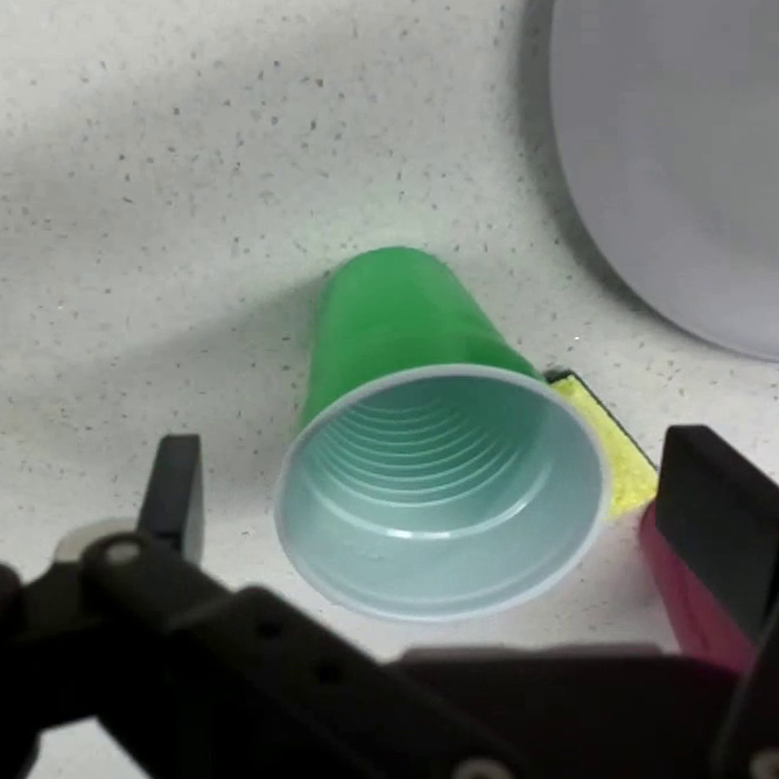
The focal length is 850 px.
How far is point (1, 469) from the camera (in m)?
0.379
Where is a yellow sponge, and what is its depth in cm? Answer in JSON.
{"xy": [633, 472], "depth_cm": 35.1}
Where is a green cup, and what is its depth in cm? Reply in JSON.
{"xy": [442, 490], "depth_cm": 28.8}
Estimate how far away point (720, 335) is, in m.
0.325
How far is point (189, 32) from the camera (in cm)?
28.3
